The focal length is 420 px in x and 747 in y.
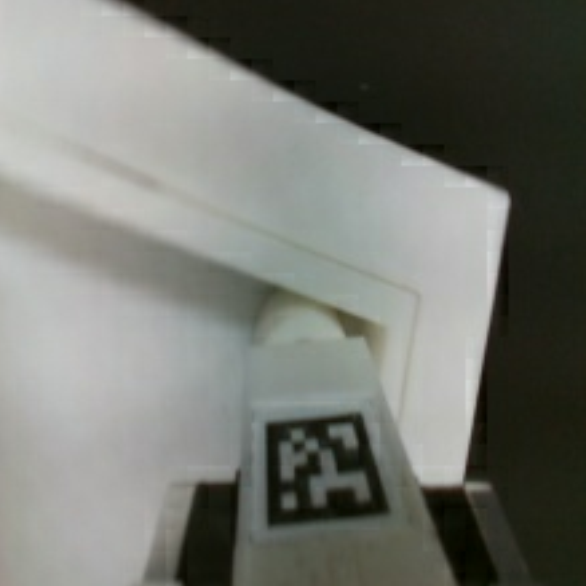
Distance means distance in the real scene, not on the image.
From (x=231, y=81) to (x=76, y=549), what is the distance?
10.3 cm

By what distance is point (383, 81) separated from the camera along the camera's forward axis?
0.134 meters

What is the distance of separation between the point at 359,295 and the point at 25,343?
0.341ft

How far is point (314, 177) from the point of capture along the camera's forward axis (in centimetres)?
11.0

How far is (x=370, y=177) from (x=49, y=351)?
0.103m

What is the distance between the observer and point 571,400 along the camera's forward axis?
154 millimetres

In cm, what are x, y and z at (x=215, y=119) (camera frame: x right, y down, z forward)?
(-1.9, -2.5, 10.6)

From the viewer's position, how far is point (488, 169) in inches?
5.52

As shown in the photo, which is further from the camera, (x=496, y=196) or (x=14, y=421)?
(x=14, y=421)

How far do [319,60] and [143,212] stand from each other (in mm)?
60

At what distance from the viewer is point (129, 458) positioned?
140mm

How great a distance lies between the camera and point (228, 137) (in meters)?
0.107

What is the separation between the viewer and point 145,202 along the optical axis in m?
0.108

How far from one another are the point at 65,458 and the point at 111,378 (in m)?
0.022

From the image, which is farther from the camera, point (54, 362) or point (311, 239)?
point (54, 362)

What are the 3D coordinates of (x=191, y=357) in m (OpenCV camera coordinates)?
(-0.033, 0.012, 0.138)

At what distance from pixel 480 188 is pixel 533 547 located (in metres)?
0.093

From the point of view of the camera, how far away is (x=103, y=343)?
13.5 centimetres

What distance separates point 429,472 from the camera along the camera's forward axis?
0.400ft

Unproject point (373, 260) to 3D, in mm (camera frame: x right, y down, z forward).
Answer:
(22, -5, 113)

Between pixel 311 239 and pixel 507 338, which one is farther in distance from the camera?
pixel 507 338
